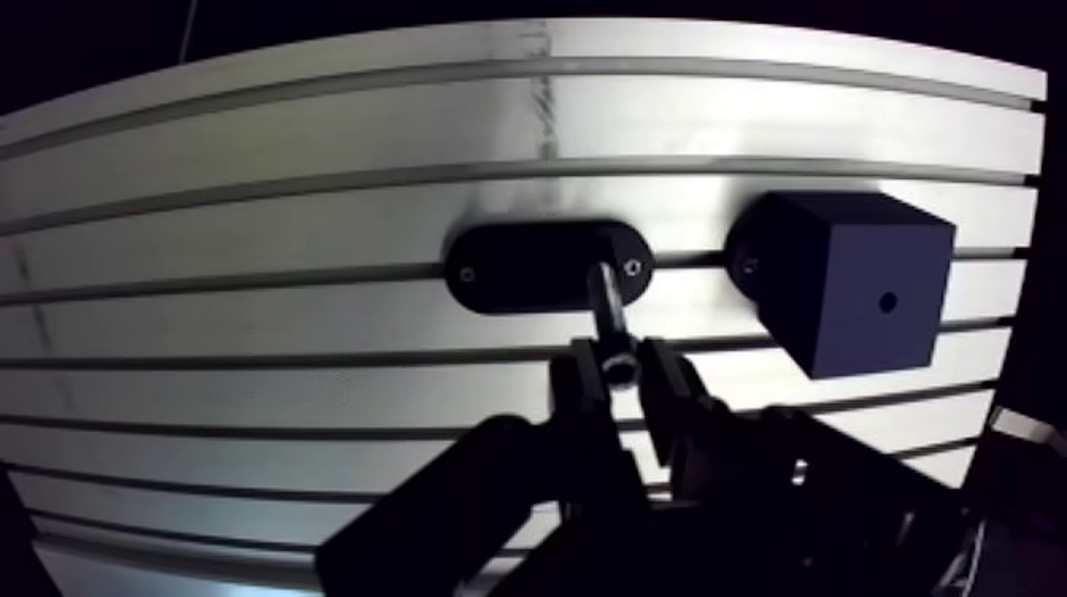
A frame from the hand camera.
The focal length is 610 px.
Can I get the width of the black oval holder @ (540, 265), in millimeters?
44mm

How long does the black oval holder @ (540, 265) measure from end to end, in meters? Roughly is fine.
0.11m

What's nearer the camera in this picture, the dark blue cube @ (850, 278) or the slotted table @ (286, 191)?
the dark blue cube

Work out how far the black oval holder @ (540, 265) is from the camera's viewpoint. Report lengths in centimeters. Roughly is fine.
29cm

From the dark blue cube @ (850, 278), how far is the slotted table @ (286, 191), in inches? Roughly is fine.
11in

